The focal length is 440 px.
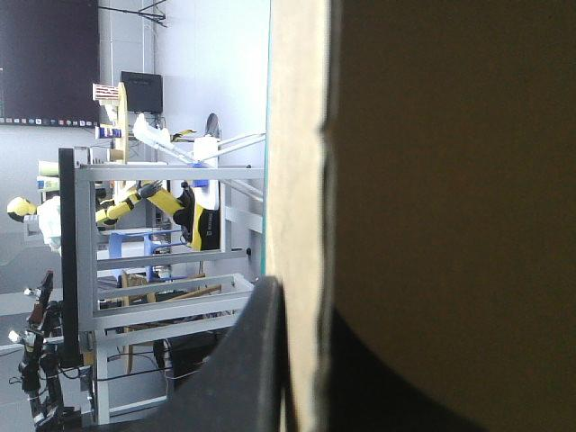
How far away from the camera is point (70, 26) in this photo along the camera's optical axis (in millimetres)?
4374

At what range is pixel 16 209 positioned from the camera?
3.787 meters

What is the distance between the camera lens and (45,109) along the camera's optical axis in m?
4.348

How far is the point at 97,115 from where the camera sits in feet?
14.931

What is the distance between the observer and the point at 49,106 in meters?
4.361

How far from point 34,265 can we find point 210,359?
190.42 inches

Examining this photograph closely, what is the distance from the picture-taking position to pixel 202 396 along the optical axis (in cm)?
6.7

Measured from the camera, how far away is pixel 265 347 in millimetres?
82

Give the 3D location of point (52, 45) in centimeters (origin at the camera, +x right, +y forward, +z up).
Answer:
(-222.6, 432.2, 142.7)

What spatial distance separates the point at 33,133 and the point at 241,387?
4948 mm

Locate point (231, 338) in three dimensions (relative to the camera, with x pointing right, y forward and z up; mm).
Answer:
(-10, 86, -28)

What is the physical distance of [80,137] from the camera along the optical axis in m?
4.540

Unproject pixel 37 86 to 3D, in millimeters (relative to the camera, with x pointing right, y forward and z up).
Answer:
(-2361, 4299, 1023)

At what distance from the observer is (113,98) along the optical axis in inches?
168.48

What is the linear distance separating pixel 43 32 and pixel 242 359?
16.499 ft

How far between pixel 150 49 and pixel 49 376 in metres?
3.530

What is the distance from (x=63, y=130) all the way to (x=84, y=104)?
1.080 feet
